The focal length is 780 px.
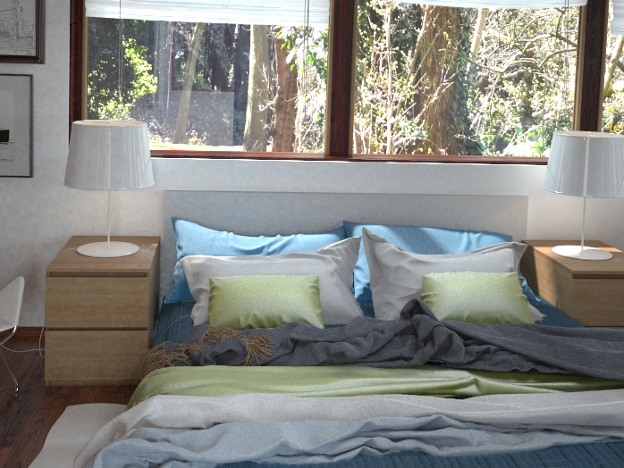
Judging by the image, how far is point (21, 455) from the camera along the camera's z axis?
2855mm

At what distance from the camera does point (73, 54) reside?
375 cm

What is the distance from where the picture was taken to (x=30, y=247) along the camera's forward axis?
3879 mm

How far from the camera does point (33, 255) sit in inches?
153

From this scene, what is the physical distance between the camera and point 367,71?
13.2 ft

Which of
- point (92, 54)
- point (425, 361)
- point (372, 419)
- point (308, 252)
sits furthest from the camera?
point (92, 54)

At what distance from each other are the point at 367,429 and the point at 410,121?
2.14 meters

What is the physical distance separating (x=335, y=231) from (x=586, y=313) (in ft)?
3.96

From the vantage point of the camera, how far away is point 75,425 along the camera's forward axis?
3.04 meters

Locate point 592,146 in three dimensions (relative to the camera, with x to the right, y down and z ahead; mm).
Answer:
(1297, -405, 3614)

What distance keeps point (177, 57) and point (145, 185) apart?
0.80m

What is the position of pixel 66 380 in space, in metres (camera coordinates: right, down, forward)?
(-1.04, 0.62, 3.42)

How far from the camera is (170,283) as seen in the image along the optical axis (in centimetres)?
396

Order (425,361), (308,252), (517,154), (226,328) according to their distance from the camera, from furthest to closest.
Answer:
(517,154) → (308,252) → (226,328) → (425,361)

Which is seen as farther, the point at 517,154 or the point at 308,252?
the point at 517,154

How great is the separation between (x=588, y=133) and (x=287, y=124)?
153cm

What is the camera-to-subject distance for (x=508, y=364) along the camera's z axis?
9.05 feet

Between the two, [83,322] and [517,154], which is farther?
[517,154]

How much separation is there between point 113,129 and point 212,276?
2.53 ft

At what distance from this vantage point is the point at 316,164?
396cm

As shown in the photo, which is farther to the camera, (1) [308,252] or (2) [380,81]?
(2) [380,81]

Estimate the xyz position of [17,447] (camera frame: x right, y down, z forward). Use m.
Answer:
(-1.05, 0.75, 2.91)

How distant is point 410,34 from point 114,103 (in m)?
1.58
